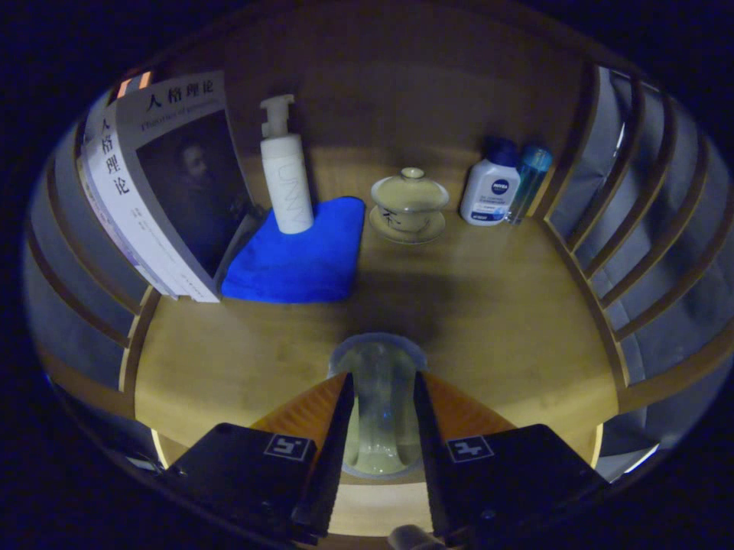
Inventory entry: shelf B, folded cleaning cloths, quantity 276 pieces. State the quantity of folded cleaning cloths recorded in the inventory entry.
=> The entry records 276 pieces of folded cleaning cloths.
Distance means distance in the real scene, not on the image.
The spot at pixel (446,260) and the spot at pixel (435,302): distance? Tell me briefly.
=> They're about 6.1 centimeters apart.
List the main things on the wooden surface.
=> Books, pump bottle, blue cloth, lidded bowl, two small bottles, clear container
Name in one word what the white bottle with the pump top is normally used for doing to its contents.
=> Dispensing
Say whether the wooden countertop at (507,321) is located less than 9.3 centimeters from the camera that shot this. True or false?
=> False
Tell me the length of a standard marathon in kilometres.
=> About 42.2 kilometres
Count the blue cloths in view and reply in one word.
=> One
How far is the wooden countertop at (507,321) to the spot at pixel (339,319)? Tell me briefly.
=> It comes to 15.0 centimeters.
